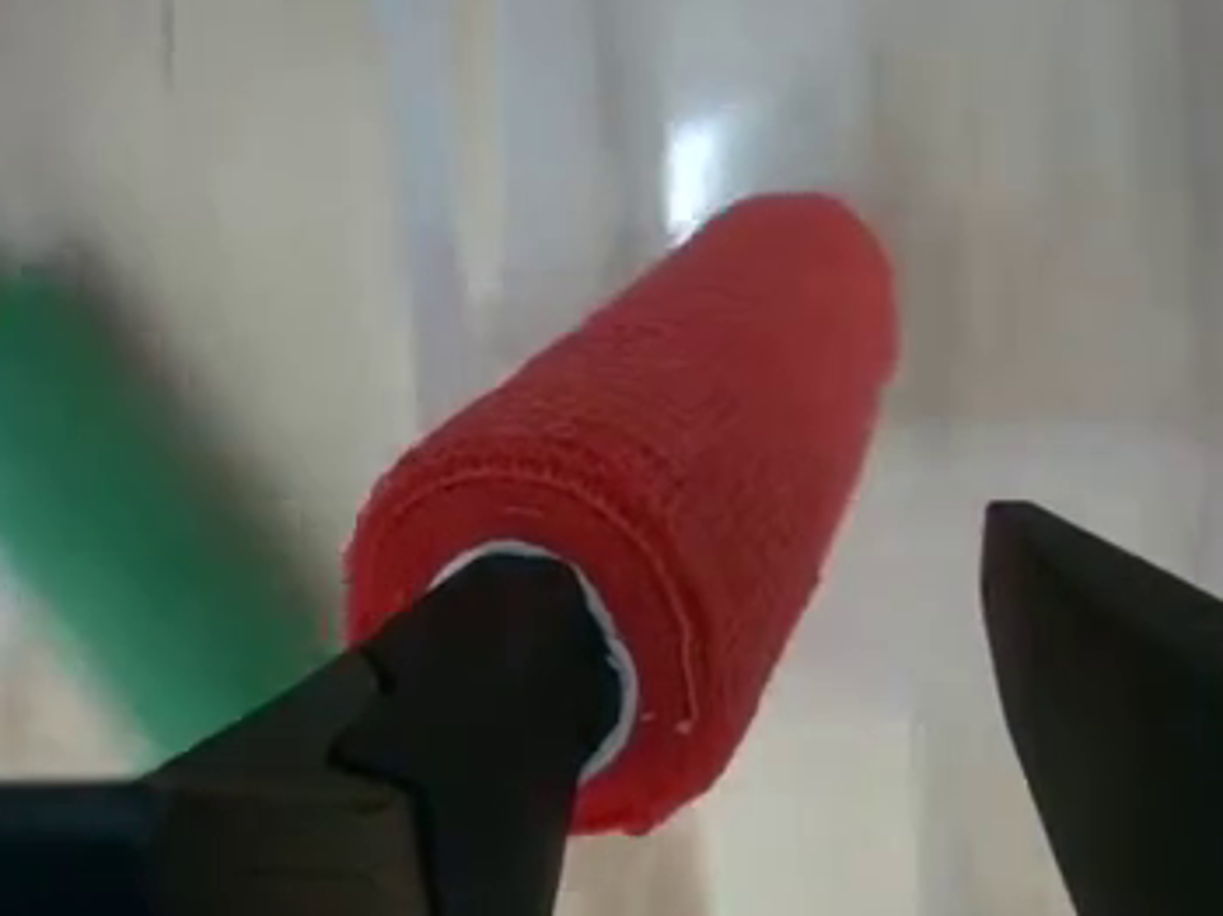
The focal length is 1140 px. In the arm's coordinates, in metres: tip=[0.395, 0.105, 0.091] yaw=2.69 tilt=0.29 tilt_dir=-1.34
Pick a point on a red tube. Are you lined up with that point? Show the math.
Red tube: at (648, 494)
Spot straight below the gripper: (805, 554)
Gap right in the picture ~ -0.012 m
Gap up in the picture ~ 0.009 m
Picture right, in the arm's axes = (cos(yaw), sin(yaw)) = (cos(2.69), sin(2.69)) = (-0.900, 0.436)
Picture up, in the arm's axes = (-sin(yaw), cos(yaw)) = (-0.436, -0.900)
Move = gap right * picture right + gap up * picture up = -0.012 * (-0.900, 0.436) + 0.009 * (-0.436, -0.900) = (0.007, -0.013) m
Target = tip + move = (0.395, 0.105) + (0.007, -0.013) = (0.402, 0.092) m
Distance to move = sqrt(0.007**2 + (-0.013)**2) = 0.015 m
Lined up (within 0.02 m)? 0.015 < 0.02, so yes
